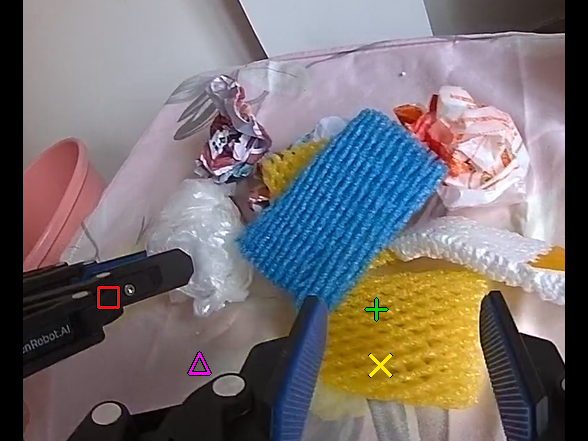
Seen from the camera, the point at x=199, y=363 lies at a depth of 9 in.
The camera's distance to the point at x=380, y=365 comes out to 6 in.
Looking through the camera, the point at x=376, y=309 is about 7 in away.
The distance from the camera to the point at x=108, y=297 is 7 in.
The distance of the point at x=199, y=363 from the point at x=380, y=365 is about 4 in.
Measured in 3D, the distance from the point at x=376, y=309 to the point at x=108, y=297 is 4 in.
